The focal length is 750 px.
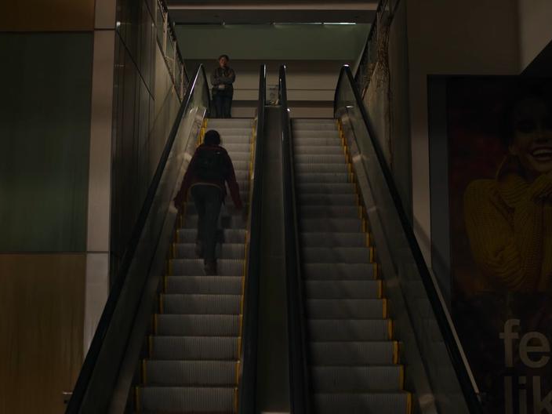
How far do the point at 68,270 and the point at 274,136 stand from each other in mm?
3885

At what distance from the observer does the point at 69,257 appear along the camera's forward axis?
269 inches

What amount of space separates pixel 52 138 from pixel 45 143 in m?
0.08

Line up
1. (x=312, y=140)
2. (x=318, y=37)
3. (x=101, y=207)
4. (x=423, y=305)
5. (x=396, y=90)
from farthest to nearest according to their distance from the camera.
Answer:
(x=318, y=37), (x=312, y=140), (x=396, y=90), (x=101, y=207), (x=423, y=305)

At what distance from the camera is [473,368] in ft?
25.0

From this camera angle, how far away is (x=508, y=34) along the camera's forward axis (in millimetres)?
8060

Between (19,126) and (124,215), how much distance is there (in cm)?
130

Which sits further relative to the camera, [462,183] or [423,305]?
[462,183]

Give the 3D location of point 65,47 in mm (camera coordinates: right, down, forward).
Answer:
(-2026, -1535, 7238)

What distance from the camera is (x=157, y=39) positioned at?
33.7 ft

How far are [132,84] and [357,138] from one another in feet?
10.7

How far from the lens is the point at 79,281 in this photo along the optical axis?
6.77m

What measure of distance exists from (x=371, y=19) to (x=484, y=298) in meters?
9.09

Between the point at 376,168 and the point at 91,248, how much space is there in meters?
3.12

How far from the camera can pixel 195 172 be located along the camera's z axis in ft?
25.5

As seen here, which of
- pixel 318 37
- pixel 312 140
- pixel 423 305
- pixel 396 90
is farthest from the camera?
pixel 318 37

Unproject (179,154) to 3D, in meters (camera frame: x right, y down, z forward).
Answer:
(-1.04, -0.57, 8.08)

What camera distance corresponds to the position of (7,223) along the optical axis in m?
6.96

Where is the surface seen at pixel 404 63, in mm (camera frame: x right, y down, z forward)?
(1442, -1599, 8417)

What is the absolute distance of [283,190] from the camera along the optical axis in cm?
711

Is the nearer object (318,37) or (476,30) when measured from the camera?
(476,30)

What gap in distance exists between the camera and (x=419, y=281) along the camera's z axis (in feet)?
19.3

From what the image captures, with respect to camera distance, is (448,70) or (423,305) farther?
(448,70)
